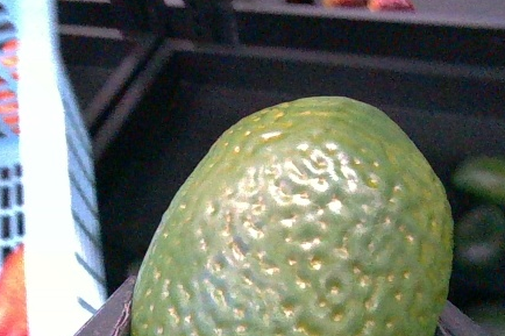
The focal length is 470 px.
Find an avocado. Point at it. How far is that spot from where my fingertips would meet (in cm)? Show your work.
Where the fingertips would meet: at (273, 295), depth ≈ 10.0 cm
Avocado: at (294, 245), depth ≈ 6.9 cm
Forward = object depth − fingertip depth = 6.9 − 10.0 = -3.1 cm
Right of the fingertips ≈ 0.1 cm
Down from the fingertips ≈ -1.4 cm
Distance = √(forward² + right² + down²) = √((-3.1)² + 0.1² + (-1.4)²) = 3.4 cm
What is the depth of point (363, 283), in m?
0.07
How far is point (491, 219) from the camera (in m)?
0.50
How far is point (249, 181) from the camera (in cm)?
7.4
